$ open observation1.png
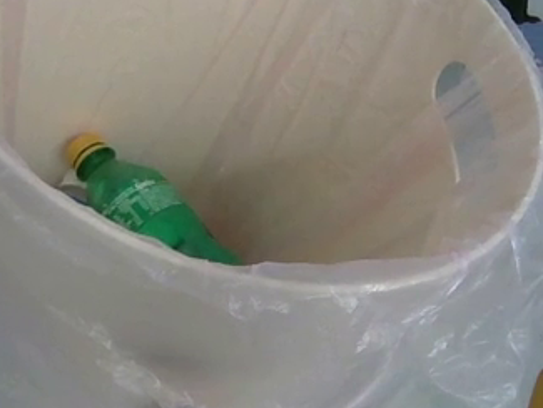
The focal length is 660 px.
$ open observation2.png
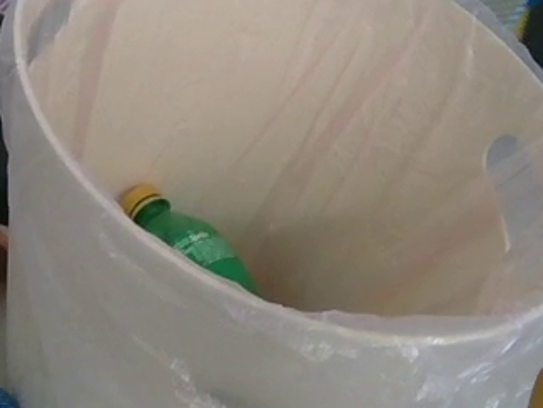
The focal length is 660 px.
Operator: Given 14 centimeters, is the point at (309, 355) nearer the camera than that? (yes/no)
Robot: No
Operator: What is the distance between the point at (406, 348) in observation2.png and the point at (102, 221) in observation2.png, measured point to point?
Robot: It's about 9.9 centimeters.
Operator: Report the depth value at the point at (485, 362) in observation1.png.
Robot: Its depth is about 23.3 centimeters.
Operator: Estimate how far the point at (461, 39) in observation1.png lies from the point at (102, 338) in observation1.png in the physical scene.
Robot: approx 24.0 centimeters
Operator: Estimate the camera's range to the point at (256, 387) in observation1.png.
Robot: I'd say 19.0 centimeters.
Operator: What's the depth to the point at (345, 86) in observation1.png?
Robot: It's roughly 40.4 centimeters from the lens.
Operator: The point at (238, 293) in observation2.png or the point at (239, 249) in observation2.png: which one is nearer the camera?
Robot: The point at (238, 293) in observation2.png is closest.
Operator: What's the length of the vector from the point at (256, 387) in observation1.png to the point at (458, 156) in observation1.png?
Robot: I get 18.2 centimeters.
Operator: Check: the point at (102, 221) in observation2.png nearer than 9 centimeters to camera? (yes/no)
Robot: No
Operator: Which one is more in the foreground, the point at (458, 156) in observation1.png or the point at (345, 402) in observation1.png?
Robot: Pretty sure it's the point at (345, 402) in observation1.png.
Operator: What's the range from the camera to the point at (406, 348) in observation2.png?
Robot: Looks like 20.5 centimeters.
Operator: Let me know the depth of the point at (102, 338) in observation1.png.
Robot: Around 18.1 centimeters.
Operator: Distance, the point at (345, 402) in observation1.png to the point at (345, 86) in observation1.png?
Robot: Roughly 23.8 centimeters.
